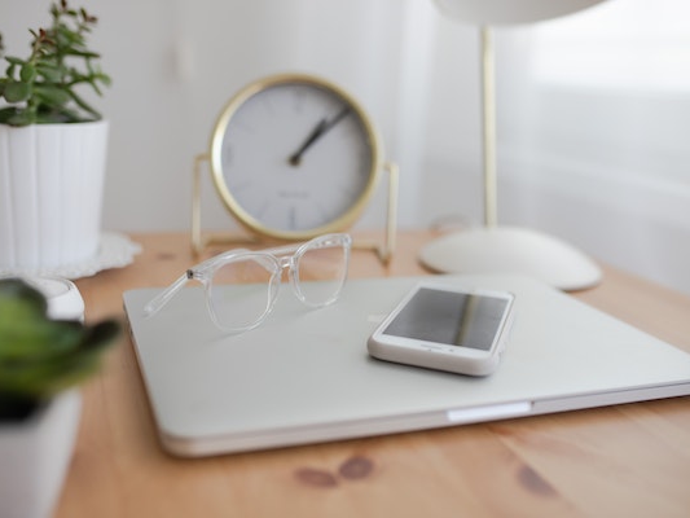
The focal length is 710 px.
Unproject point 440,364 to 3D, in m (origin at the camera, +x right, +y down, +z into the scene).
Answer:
(0.07, 0.08, 0.51)

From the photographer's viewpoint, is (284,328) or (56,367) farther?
(284,328)

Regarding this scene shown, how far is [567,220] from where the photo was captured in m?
1.16

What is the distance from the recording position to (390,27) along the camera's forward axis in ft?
4.61

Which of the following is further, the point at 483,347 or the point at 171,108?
the point at 171,108

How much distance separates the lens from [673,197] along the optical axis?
0.95 m

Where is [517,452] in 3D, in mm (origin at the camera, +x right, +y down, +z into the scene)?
(111, 125, 461)

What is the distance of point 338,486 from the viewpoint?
0.41m

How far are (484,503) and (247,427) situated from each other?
14cm

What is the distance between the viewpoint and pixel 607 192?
41.8 inches

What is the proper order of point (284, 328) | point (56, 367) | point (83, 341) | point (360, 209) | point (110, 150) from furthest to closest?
1. point (110, 150)
2. point (360, 209)
3. point (284, 328)
4. point (83, 341)
5. point (56, 367)

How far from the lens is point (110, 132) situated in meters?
1.27

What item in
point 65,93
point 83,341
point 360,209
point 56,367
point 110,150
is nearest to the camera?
point 56,367

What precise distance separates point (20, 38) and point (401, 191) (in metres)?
0.76

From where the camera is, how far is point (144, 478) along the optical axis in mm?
406

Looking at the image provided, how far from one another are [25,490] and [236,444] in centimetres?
13

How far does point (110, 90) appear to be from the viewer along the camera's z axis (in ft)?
4.08

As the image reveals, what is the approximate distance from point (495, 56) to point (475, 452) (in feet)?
3.14

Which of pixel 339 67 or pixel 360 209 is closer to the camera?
pixel 360 209

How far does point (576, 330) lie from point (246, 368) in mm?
296

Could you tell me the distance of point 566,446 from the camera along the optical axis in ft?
1.54

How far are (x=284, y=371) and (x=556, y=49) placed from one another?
2.83 ft

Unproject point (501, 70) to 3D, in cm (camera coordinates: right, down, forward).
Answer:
(28, -33, 126)
